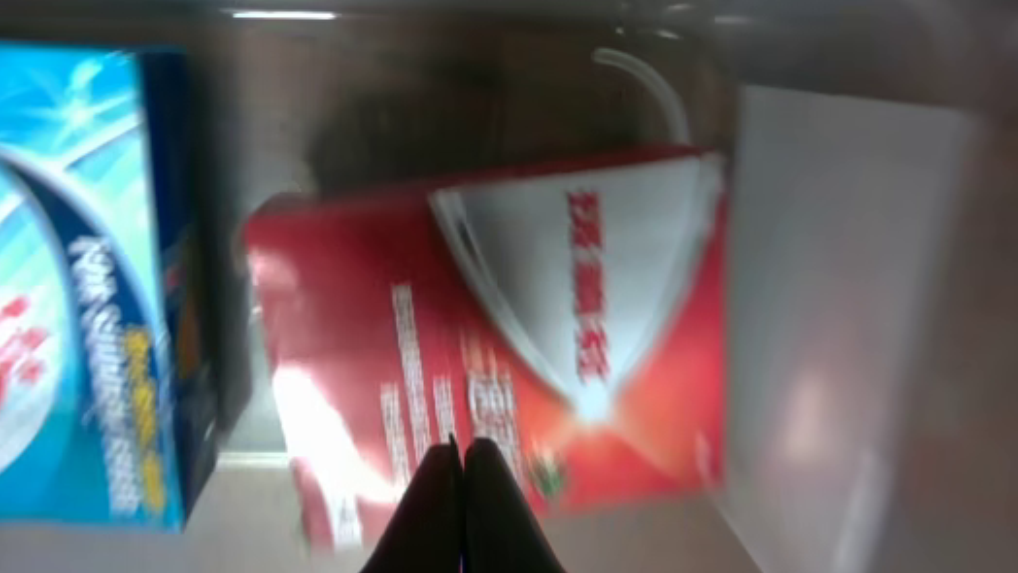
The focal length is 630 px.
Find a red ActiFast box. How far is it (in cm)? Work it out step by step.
Position in the image: (494, 307)
Opposite edges: (272, 383), (723, 312)
Size in the image = √((723 - 272)² + (383 - 312)²) = 457 px
Actual size ≈ 8.5 cm
Depth = focal length · actual size / size in the image = 630 · 8.5 / 457 = 11.7 cm
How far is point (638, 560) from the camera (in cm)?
18.4
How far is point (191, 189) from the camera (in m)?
0.14
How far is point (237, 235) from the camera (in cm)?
14.7
